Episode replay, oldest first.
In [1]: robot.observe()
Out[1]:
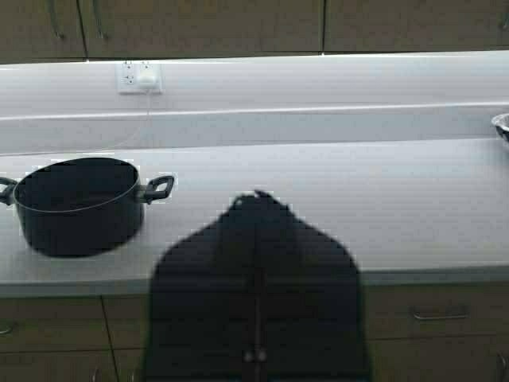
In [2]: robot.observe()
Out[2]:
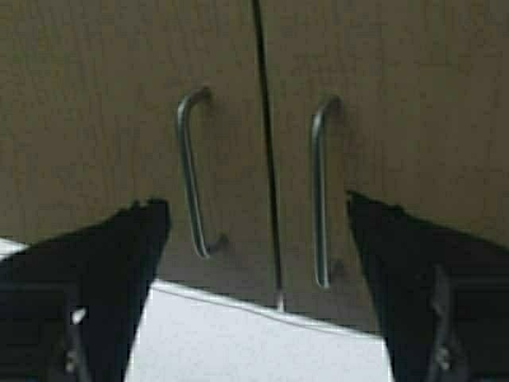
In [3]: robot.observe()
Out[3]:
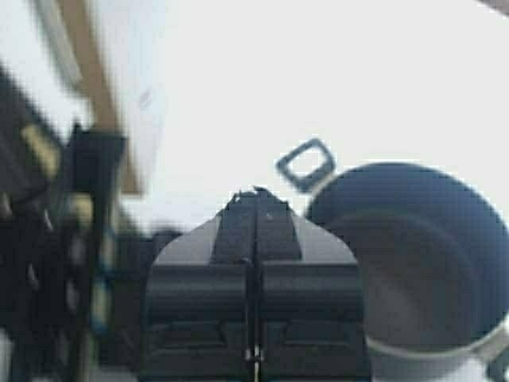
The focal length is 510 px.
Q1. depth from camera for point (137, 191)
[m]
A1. Looks like 0.63 metres.

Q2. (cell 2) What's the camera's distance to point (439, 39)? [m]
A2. 0.25 metres.

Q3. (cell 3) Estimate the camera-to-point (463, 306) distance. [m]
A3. Around 0.57 metres.

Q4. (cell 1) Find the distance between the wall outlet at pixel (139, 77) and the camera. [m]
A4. Depth: 1.17 metres.

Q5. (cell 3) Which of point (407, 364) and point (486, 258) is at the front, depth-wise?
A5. Point (407, 364), by the look of it.

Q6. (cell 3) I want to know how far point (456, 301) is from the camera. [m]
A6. 0.57 metres from the camera.

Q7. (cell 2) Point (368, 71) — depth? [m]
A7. Point (368, 71) sits about 0.27 metres away.

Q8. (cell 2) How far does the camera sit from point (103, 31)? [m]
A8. Close to 0.32 metres.

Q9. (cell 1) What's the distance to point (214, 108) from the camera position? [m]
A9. Point (214, 108) sits about 1.19 metres away.

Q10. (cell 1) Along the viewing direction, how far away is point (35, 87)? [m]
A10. Maybe 1.19 metres.

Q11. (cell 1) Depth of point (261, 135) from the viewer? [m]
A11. It's about 1.22 metres away.

